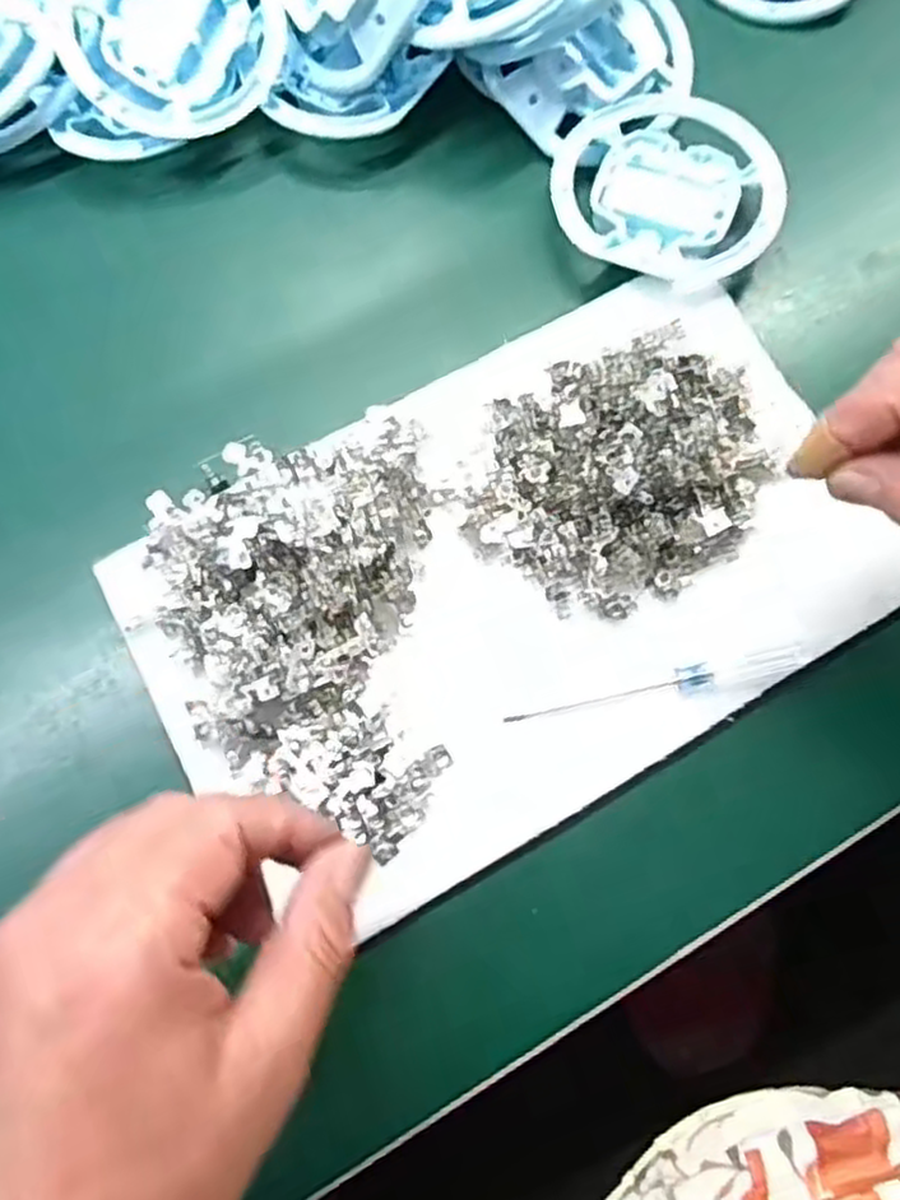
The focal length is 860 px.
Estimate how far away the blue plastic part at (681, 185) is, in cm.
40.8
